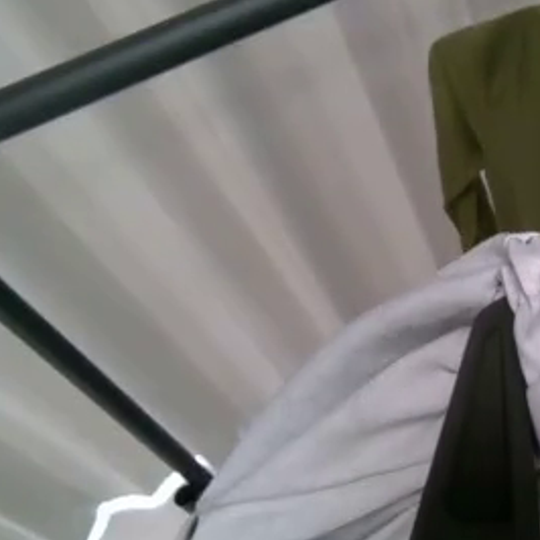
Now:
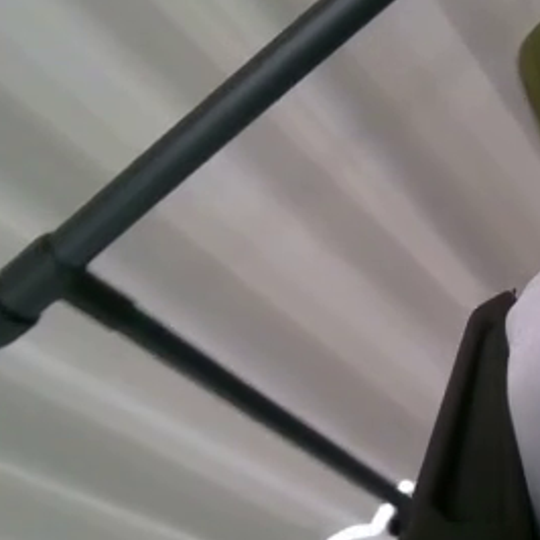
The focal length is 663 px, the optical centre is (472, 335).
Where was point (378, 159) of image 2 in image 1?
[239, 134]
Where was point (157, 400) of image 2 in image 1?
out of view
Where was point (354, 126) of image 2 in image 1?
[220, 96]
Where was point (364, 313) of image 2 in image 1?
[191, 282]
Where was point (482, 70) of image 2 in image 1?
[359, 78]
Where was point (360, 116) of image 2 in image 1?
[229, 88]
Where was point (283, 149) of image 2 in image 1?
[142, 100]
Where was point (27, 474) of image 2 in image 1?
out of view
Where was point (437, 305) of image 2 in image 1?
[269, 289]
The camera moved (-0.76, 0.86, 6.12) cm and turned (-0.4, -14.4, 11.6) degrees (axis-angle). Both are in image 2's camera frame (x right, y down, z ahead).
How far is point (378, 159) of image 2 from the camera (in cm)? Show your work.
In image 1: (239, 134)
Lens distortion: small
With the camera's turn undone = (239, 134) rotated by (0.4, 14.4, -11.6) degrees = (380, 173)
Parallax in y = 173 − 159 = 14 px
Pixels from centre = 173 − 335 = -162 px
Depth = (focal length × move down − pixels from centre × move ahead) ÷ parallax = (663 × 0.86 − (-162) × 6.12) ÷ 14 = (570.18 − (-991.44)) ÷ 14 = 1561.62 ÷ 14 = 111.5 cm
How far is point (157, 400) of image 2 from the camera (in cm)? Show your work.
In image 1: out of view, so can't triangulate
Depth ≈ 121.5 cm
